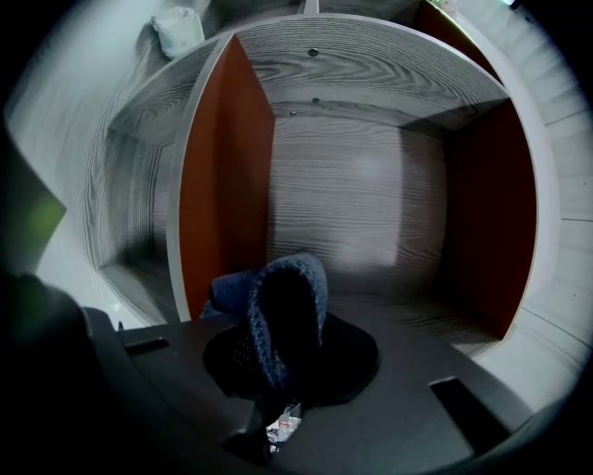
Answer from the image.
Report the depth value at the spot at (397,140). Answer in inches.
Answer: 5.9 inches
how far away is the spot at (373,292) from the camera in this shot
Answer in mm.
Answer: 173 millimetres
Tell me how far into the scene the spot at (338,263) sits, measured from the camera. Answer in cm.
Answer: 17.8 centimetres
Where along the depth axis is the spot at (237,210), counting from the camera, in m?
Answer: 0.121 metres
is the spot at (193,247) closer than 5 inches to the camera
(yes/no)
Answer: Yes
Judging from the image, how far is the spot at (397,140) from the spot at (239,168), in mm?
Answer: 210 millimetres
